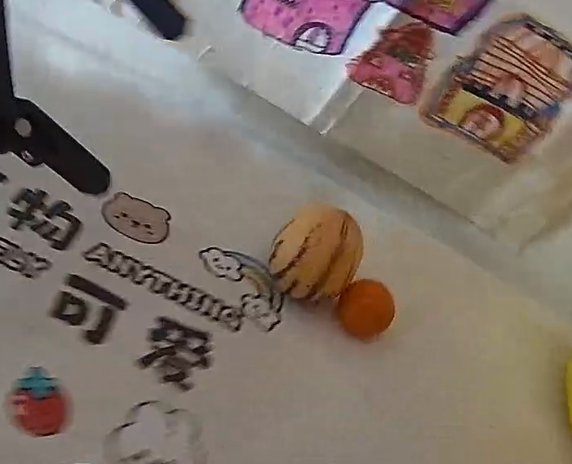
Q: Straight-line distance, the spot at (443, 277) to the spot at (130, 99) (cm)? No need to be exact. Write numbers in words.
A: twenty-five centimetres
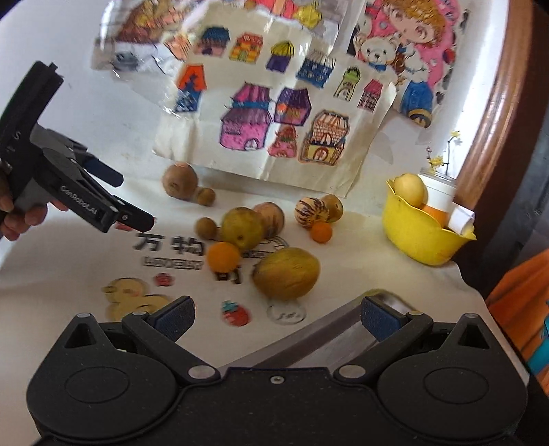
Q: Straight-line distance, the spot at (264, 352) to the spot at (452, 356) (cm)? No need to be exact. Write numbers in words.
A: sixteen centimetres
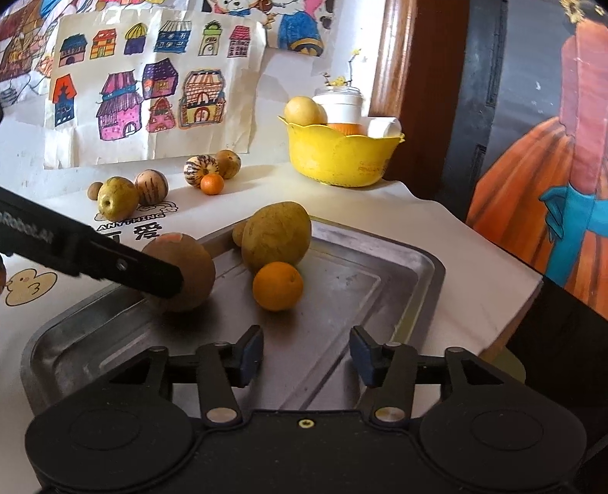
Q: Straight-line distance, the spot at (267, 101) to the spot at (301, 409) (cm)? No need to be exact. Write numbers in words.
A: fifty-one centimetres
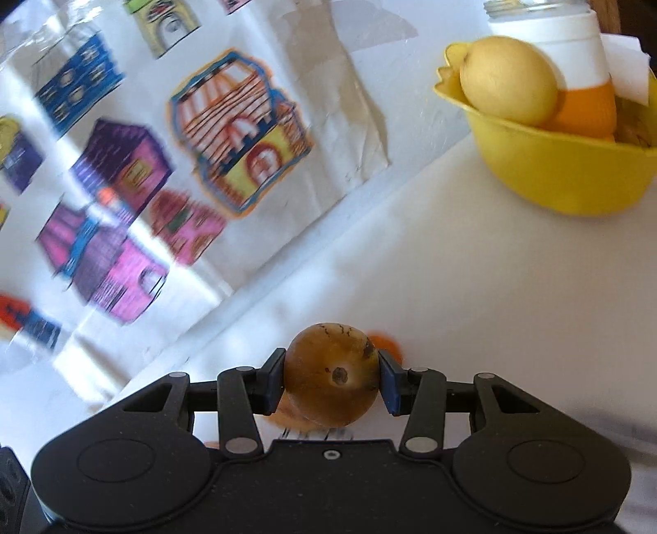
Q: Straight-line distance, the spot at (75, 320) to the spot at (352, 321) (cm)? No need to be exact. Write numbers in words.
A: twenty-three centimetres
